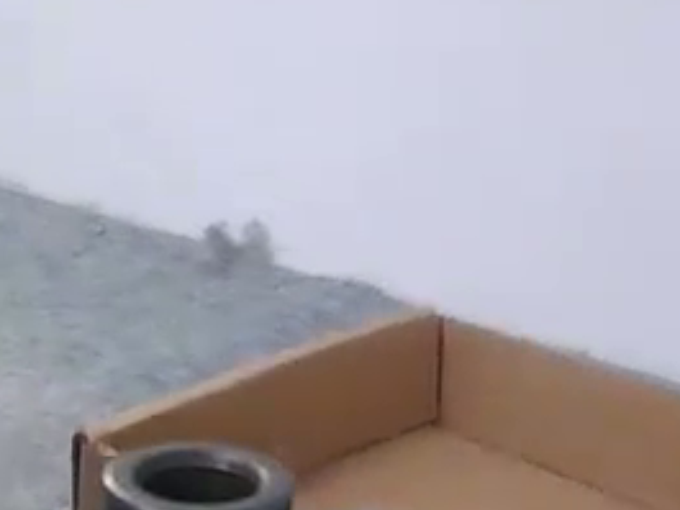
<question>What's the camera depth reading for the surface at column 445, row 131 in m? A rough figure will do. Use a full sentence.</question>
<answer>The surface at column 445, row 131 appears at a camera distance of 0.47 m.</answer>
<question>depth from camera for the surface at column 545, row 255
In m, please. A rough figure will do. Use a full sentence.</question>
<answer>The camera is separated from the surface at column 545, row 255 by 0.46 m.</answer>
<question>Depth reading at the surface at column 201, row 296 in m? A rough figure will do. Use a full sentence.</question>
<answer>The photo places the surface at column 201, row 296 at a depth of 0.48 m.</answer>
